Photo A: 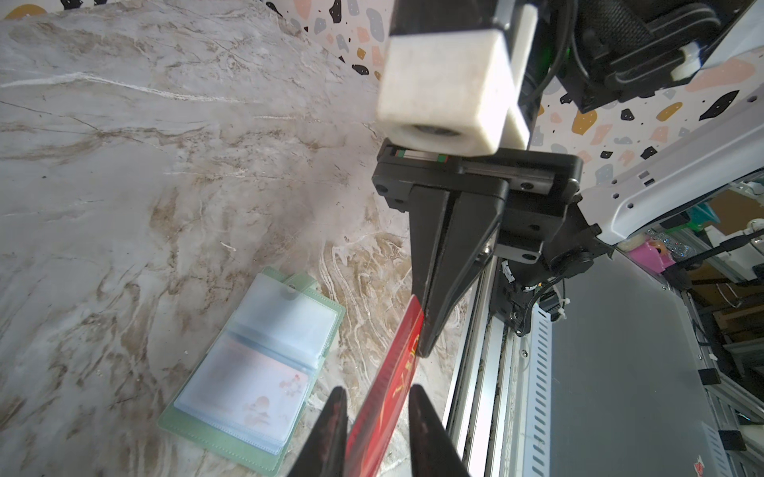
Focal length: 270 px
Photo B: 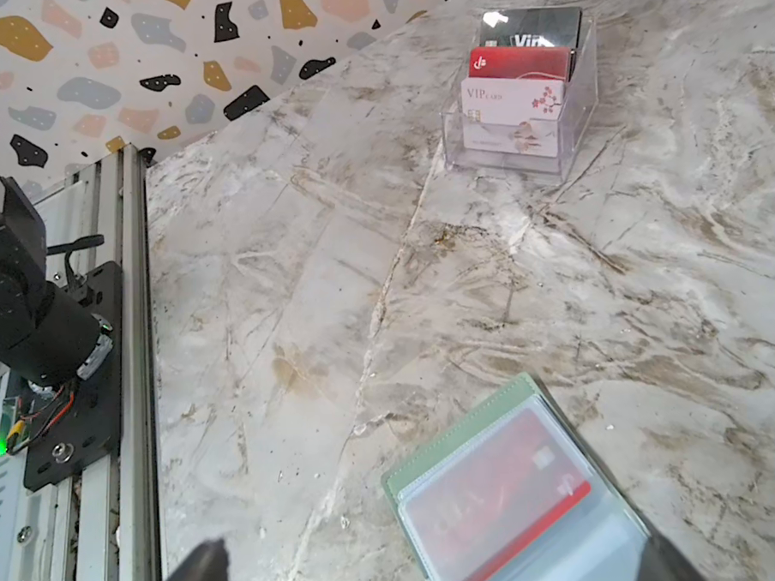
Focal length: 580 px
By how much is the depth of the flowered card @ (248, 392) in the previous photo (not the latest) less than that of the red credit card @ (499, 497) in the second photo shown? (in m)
0.056 m
